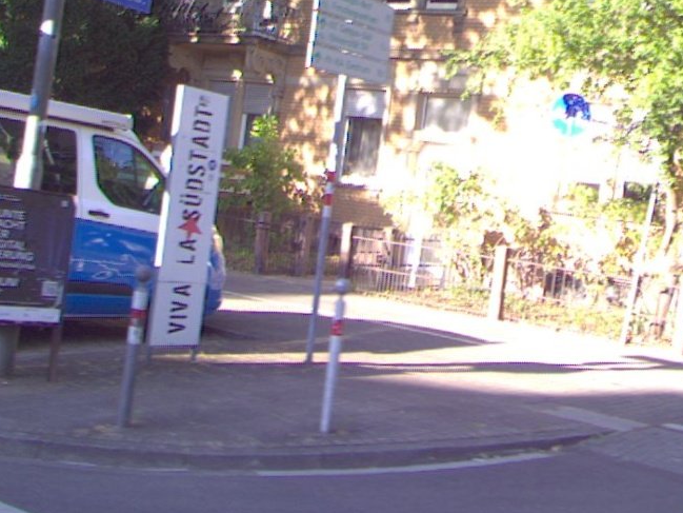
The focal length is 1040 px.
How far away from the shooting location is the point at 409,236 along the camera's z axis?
17.4m

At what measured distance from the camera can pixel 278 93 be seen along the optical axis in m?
22.8

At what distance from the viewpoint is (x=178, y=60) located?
23900mm

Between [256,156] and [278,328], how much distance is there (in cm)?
886

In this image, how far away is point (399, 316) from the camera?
15.0m

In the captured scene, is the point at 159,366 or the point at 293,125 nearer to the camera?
the point at 159,366

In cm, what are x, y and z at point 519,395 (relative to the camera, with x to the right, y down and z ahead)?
(160, 120, 920)

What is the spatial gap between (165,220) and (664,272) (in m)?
9.97

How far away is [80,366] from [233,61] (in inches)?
625

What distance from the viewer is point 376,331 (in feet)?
42.5

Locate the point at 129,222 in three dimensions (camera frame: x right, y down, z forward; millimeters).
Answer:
(-1886, -300, 9835)

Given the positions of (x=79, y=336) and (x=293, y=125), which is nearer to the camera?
(x=79, y=336)

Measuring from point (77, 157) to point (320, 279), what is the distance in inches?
409

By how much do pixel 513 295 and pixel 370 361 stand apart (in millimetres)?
8889

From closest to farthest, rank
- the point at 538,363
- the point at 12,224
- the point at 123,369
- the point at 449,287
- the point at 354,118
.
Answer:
the point at 12,224, the point at 123,369, the point at 538,363, the point at 449,287, the point at 354,118

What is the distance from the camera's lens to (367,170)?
22060 millimetres

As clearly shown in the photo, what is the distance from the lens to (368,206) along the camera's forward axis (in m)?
21.3

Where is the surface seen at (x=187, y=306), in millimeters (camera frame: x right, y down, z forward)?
(-1211, 383, 8724)

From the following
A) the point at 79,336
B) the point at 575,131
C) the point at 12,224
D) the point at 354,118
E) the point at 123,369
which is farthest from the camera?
the point at 354,118

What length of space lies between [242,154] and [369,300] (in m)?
5.00

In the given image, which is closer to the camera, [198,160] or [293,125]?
[198,160]

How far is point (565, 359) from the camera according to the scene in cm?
1218

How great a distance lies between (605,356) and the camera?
12.9m
